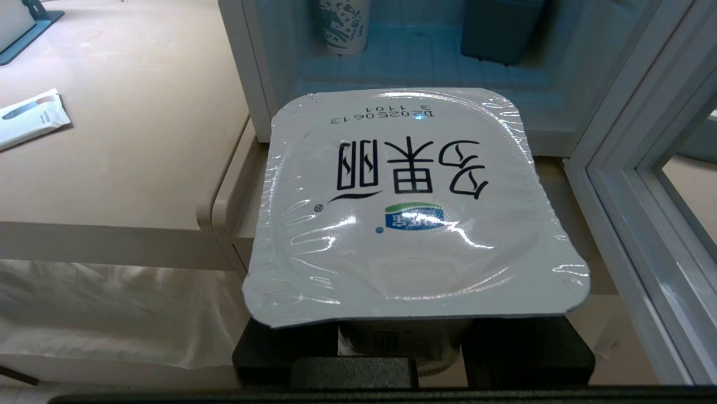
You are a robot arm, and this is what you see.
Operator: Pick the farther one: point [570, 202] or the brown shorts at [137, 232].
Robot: Can't see any brown shorts.
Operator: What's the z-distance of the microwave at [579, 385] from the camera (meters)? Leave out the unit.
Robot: No microwave in view.
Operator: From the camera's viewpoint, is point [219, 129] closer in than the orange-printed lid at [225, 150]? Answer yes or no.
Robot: Orange-printed lid not found.
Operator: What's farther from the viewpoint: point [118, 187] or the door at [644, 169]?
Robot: point [118, 187]
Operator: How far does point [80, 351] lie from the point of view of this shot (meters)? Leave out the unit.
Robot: 0.785
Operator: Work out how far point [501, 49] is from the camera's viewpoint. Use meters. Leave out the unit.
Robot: 0.433
